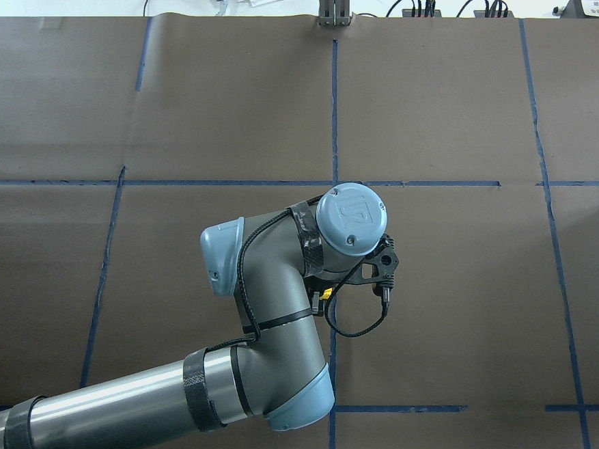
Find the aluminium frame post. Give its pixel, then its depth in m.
(326, 6), 0.984 m
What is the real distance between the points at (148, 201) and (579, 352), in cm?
80.0
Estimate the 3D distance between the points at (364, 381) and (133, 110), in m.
0.685
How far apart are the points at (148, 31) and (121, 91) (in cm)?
15.5
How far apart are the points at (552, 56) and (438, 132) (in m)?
0.316
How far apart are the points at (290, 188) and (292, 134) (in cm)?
11.9
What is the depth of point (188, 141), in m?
0.931
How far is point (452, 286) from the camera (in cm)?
83.0
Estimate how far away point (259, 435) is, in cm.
74.1
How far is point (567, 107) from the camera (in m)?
0.966
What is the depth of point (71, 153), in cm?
92.1
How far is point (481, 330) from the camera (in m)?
0.801
